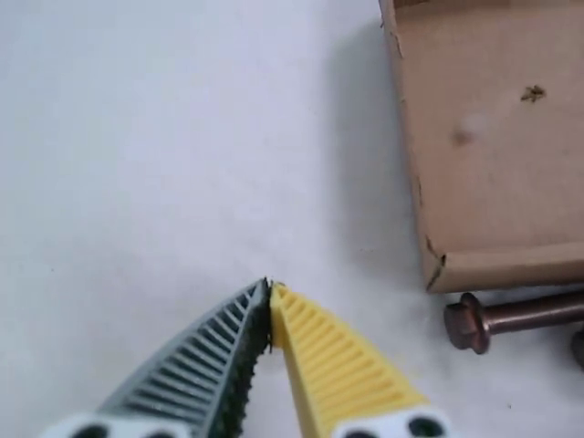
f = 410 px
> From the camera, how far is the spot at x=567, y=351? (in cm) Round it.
The z-distance from the camera to the spot at x=567, y=351 is 14 centimeters.
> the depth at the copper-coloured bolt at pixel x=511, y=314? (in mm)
The copper-coloured bolt at pixel x=511, y=314 appears at a camera distance of 135 millimeters.
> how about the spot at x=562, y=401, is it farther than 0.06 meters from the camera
Yes.
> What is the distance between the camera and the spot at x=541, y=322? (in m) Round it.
In camera coordinates, the spot at x=541, y=322 has a depth of 0.14 meters.
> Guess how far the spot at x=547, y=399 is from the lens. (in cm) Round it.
The camera sees the spot at x=547, y=399 at a depth of 13 centimeters.
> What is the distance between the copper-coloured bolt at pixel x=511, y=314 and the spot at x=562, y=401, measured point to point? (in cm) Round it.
Between the copper-coloured bolt at pixel x=511, y=314 and the spot at x=562, y=401, the distance is 3 centimeters.
